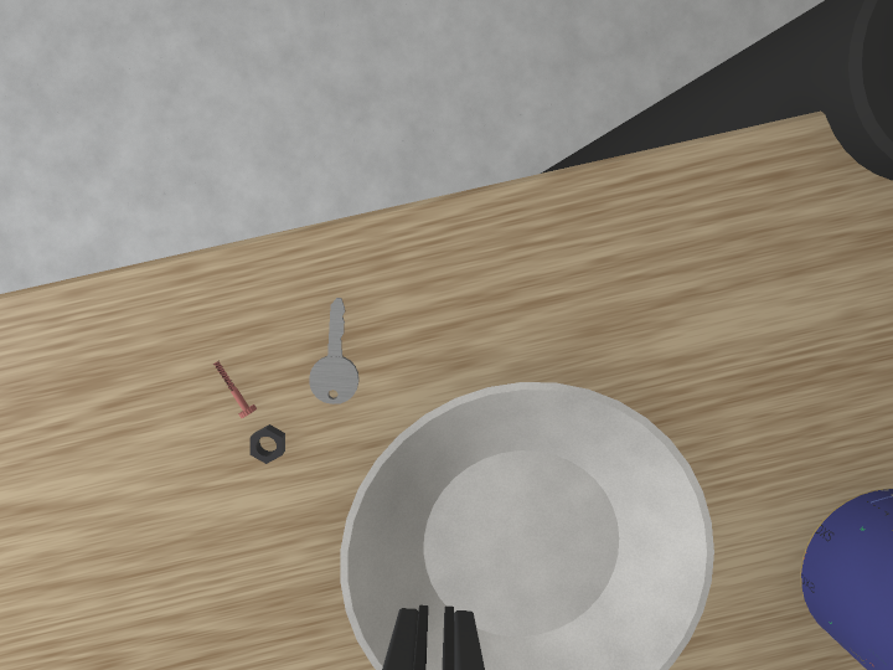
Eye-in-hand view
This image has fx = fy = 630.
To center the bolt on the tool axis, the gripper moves 8.3 cm left and 2.3 cm up.
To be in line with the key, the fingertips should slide 4.4 cm left.
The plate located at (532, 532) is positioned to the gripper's right.
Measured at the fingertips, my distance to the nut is 14.9 cm.
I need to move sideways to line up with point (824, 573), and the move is 15.8 cm right.
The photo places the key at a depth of 25.5 cm.
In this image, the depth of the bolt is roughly 25.3 cm.
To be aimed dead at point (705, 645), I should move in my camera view down.
